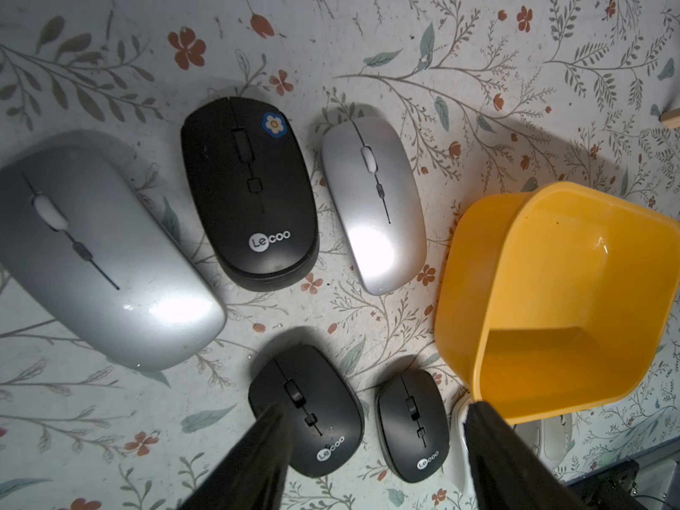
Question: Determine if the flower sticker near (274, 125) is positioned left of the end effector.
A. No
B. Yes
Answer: B.

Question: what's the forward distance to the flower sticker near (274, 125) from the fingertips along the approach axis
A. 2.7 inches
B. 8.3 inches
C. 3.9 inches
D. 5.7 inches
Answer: C.

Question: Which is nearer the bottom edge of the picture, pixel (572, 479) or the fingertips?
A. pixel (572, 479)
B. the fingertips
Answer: A.

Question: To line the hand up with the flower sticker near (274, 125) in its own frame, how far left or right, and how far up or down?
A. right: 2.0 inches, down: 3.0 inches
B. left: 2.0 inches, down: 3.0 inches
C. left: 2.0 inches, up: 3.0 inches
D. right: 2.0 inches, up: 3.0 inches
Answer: C.

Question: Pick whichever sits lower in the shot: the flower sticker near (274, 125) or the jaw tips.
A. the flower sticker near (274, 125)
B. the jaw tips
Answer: B.

